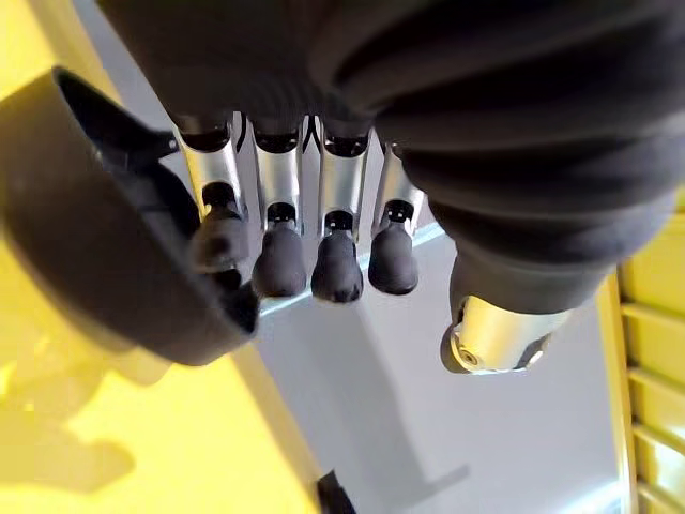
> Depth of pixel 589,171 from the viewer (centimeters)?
Approximately 5.1 centimeters.
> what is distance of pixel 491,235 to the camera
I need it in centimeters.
Approximately 7.4 centimeters.
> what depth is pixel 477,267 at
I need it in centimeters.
Approximately 8.9 centimeters.
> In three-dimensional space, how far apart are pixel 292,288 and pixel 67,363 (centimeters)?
Approximately 7.7 centimeters.
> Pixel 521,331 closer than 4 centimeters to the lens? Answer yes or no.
No.
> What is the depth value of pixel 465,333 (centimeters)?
Approximately 11.9 centimeters.
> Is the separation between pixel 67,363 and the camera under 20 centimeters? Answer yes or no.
Yes.
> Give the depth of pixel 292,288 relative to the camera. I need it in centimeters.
Approximately 12.2 centimeters.
